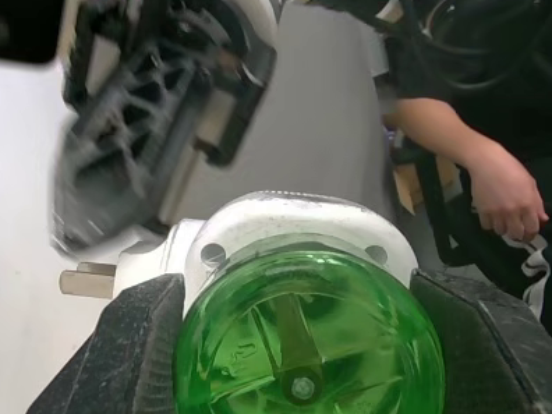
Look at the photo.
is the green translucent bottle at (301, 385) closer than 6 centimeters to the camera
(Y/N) N
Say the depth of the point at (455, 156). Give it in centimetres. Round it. Depth: 88 centimeters.
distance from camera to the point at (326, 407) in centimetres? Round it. About 8 centimeters.
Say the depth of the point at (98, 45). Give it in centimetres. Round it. Approximately 17 centimeters.
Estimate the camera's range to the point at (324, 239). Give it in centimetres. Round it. Roughly 10 centimeters from the viewpoint.
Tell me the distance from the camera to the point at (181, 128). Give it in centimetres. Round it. Depth: 14 centimeters.
